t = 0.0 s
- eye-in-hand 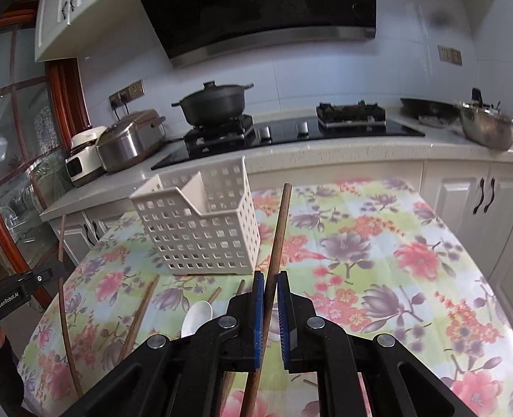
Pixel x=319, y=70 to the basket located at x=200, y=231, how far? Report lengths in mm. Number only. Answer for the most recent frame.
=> 948
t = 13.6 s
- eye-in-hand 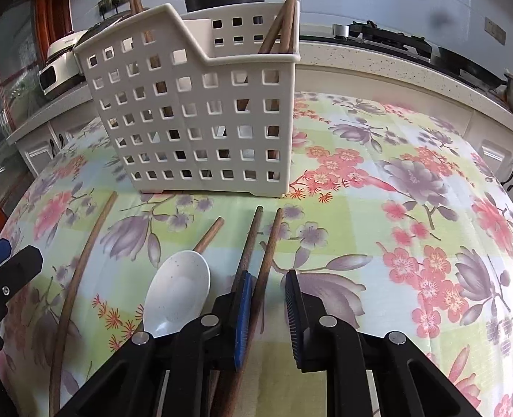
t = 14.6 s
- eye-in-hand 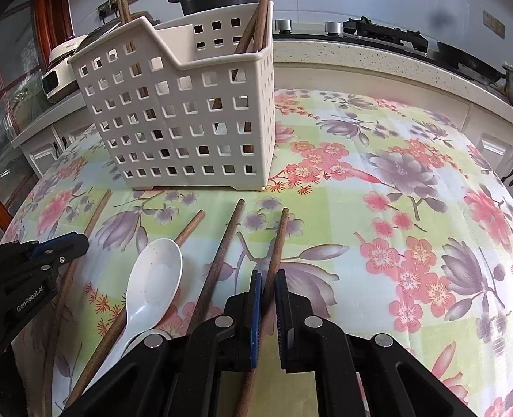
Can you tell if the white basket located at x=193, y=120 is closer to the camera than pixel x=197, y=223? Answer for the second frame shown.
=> yes
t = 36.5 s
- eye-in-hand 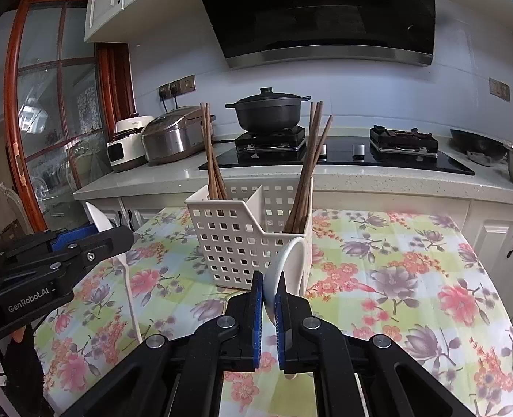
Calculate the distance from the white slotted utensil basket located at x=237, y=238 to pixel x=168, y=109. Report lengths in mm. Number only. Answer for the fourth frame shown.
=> 1189
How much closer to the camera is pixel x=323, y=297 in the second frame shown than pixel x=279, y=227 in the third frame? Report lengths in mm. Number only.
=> 35
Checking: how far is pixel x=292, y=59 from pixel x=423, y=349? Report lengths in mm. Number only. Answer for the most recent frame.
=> 1046
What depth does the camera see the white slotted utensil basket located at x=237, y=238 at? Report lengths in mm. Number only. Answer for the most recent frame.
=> 276
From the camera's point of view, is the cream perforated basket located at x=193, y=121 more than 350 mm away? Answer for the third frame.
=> no
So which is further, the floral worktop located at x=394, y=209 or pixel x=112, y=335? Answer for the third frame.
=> floral worktop located at x=394, y=209
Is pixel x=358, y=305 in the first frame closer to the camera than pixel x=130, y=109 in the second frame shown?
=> no
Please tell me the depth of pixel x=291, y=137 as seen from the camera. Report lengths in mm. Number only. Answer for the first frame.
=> 576
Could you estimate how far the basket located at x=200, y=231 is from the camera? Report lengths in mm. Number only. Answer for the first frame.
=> 280
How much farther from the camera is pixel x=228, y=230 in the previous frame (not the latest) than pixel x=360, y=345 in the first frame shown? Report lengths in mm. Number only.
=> 96
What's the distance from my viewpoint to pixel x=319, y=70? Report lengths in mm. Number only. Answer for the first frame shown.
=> 861
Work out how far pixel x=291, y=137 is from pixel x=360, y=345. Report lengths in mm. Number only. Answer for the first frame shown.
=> 568
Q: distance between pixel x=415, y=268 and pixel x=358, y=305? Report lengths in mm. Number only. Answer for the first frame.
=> 108
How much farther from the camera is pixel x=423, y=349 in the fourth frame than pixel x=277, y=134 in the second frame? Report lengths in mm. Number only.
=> 34
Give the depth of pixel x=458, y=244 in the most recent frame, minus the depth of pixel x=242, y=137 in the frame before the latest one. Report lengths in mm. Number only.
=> 166
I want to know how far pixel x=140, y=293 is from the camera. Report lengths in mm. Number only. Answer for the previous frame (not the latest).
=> 116
